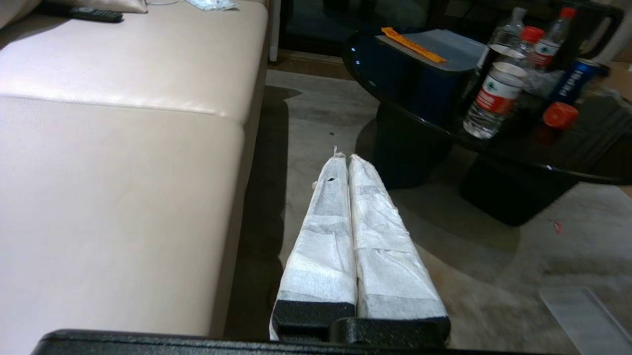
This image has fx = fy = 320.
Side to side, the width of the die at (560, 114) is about 64 mm.
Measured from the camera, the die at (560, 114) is 745 mm away.
